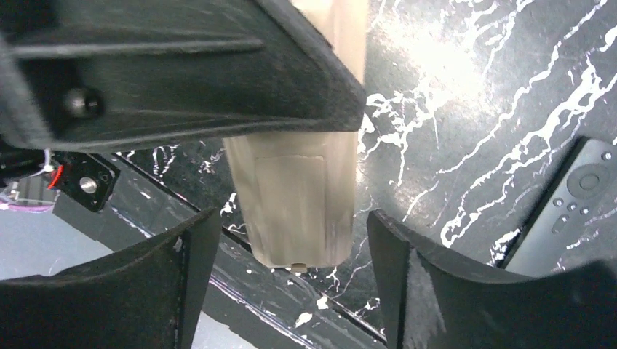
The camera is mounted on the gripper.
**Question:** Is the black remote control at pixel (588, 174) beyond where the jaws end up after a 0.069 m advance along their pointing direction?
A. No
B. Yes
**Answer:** B. Yes

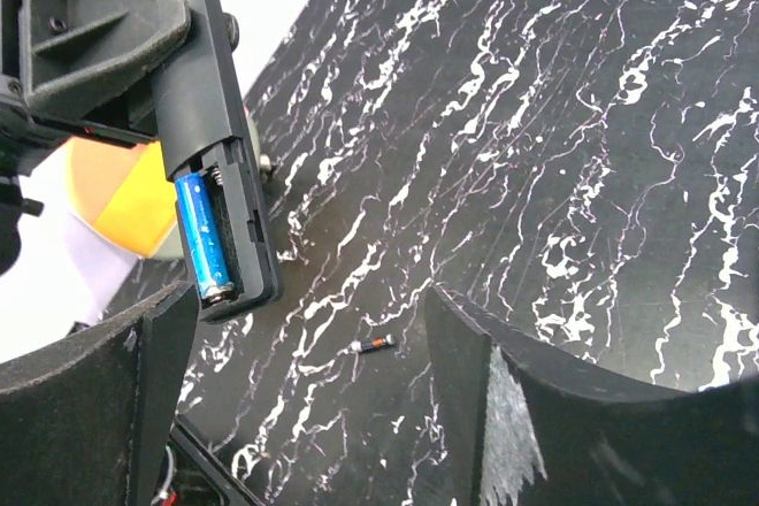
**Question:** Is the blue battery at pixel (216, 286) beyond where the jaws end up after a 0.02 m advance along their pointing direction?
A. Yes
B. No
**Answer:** B. No

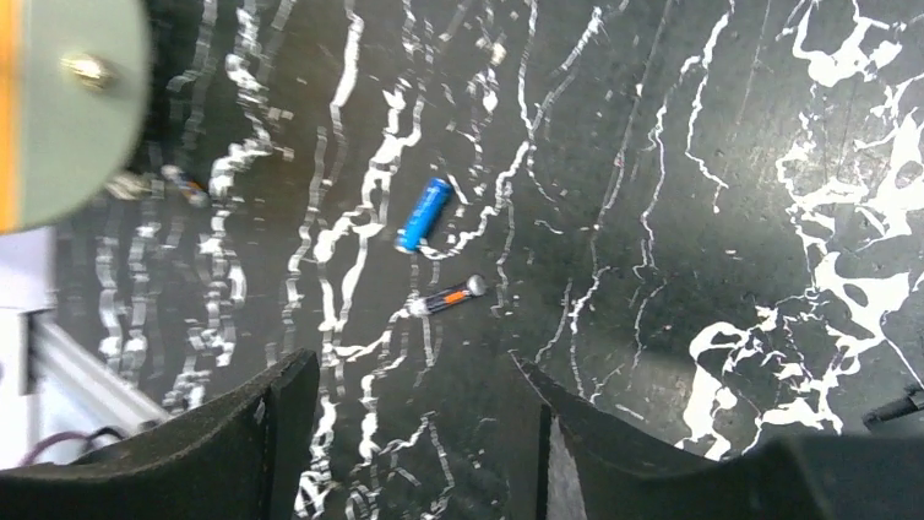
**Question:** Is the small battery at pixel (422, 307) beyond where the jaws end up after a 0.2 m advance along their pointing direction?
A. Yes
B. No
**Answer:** B. No

